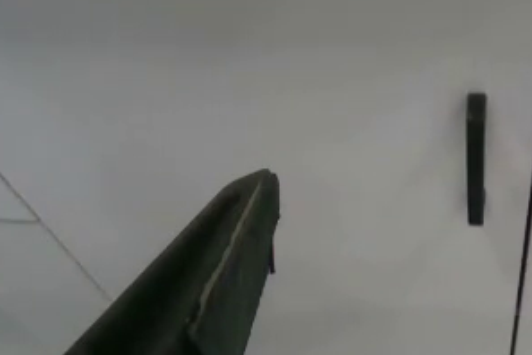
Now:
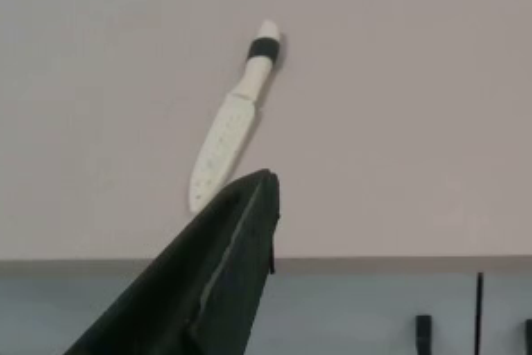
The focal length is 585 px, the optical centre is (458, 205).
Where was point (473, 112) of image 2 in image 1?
out of view
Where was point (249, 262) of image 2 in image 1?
on the gripper
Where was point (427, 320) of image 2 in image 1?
[481, 101]
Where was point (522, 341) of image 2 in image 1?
out of view
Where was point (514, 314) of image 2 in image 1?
out of view
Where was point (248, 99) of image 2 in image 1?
out of view
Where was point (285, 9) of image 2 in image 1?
out of view
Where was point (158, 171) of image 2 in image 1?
out of view
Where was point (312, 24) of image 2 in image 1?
out of view
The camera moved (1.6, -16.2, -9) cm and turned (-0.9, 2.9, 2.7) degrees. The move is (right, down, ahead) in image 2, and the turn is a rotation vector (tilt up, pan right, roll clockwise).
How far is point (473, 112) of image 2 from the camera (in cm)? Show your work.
Same point in image 1: out of view, so can't triangulate
Depth ≈ 45.6 cm
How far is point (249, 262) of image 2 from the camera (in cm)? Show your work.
Same point in image 1: it moves with the camera, so can't triangulate
Depth ≈ 10.7 cm
